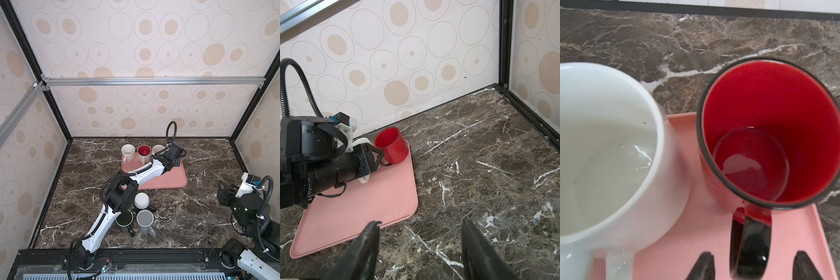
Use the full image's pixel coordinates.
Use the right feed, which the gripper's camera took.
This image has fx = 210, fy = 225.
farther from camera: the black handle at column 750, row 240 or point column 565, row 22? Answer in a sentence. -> When the black handle at column 750, row 240 and point column 565, row 22 are compared by camera distance, the farther is point column 565, row 22.
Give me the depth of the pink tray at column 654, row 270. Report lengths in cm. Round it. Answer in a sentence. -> From the lens, the pink tray at column 654, row 270 is about 17 cm away.
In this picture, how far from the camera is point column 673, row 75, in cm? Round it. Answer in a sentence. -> The distance from the camera to point column 673, row 75 is 23 cm.
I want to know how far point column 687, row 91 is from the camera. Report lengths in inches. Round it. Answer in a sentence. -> Looking through the camera, point column 687, row 91 is about 9 in away.
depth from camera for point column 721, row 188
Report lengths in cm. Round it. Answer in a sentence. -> The range from the camera to point column 721, row 188 is 11 cm.
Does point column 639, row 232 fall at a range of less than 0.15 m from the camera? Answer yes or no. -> Yes
